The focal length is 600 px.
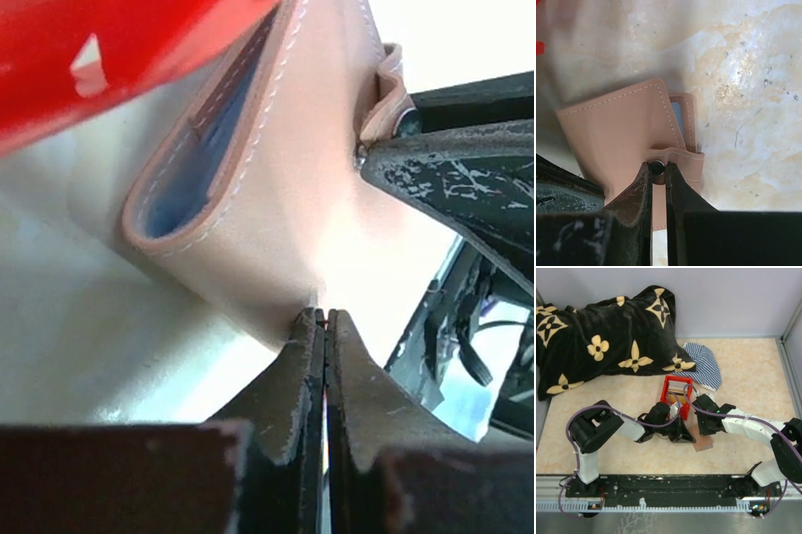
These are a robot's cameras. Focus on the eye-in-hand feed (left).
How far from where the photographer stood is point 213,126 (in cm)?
10.7

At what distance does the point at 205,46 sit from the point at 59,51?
29 millimetres

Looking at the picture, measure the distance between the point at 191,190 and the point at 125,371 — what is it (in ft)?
0.126

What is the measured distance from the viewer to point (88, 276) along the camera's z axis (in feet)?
0.336

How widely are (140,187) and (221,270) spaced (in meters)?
0.021

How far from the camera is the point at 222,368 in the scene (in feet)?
0.495

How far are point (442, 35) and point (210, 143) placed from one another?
14.3cm

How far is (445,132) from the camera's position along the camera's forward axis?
125 mm

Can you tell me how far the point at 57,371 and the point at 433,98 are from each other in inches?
3.80

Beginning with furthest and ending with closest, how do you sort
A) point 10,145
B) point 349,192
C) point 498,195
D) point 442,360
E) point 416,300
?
point 442,360 → point 416,300 → point 349,192 → point 498,195 → point 10,145

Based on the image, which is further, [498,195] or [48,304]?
[498,195]

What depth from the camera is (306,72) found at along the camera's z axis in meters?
0.113

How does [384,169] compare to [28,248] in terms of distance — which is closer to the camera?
[28,248]

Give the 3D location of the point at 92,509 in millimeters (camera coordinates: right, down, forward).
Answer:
(-9, 13, 32)

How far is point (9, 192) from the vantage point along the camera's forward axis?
8.5cm

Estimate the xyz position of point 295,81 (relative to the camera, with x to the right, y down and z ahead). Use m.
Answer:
(0.006, -0.035, 0.111)

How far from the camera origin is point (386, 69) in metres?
0.139

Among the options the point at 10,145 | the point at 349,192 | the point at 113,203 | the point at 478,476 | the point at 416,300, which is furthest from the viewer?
the point at 416,300

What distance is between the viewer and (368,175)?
0.143 meters

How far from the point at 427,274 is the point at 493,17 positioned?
0.416ft

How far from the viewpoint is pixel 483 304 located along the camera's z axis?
0.391 m

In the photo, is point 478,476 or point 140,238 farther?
point 140,238

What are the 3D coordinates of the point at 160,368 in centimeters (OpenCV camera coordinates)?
(-2.2, 2.1, 12.8)
